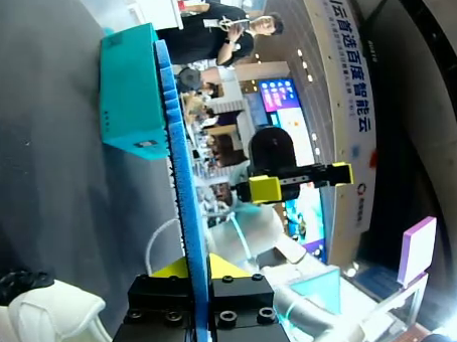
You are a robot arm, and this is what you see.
Prompt: Need depth of the shoe seen at (50, 320) from the camera.
Response: 0.08 metres

Prompt: How far is the insole seen at (183, 219) from where the picture was taken?
Response: 0.08 metres

Prompt: Give me the difference in range between the spot at pixel (339, 73) and the spot at pixel (282, 172), the first being farther.
Response: 4.61 metres

Prompt: The spot at pixel (148, 188) or the spot at pixel (352, 231), farther from camera?
Response: the spot at pixel (352, 231)

Prompt: the spot at pixel (227, 73) or the spot at pixel (338, 231) nearer to camera
Response: the spot at pixel (338, 231)

Prompt: How far apart are the insole seen at (183, 219) and the spot at pixel (193, 4) in real space, point to point?
Response: 1.80 metres

Prompt: please estimate depth for the spot at pixel (193, 4)
Response: 1.28 metres

